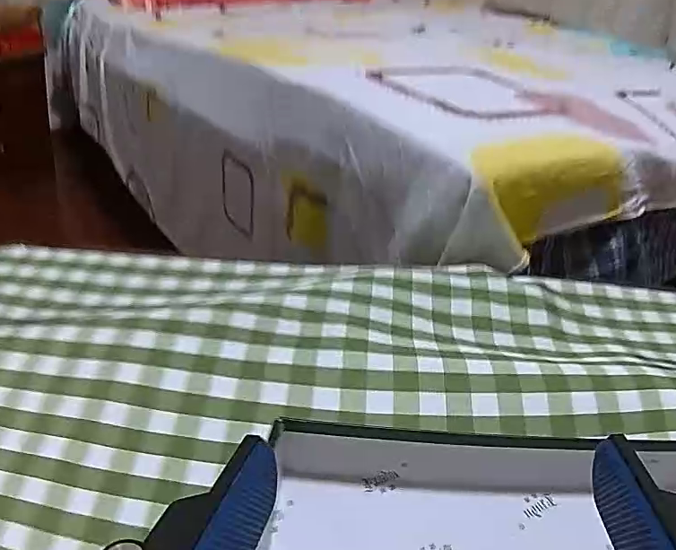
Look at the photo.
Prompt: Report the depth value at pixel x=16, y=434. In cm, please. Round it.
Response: Around 26 centimeters.

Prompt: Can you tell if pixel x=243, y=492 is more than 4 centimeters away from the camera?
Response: Yes.

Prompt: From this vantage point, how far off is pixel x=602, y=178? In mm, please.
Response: Around 512 millimeters.

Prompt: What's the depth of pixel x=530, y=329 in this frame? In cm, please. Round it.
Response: Around 37 centimeters.

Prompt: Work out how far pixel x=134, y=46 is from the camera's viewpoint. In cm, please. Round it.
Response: Around 114 centimeters.

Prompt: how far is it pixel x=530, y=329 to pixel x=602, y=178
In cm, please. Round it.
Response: Around 24 centimeters.

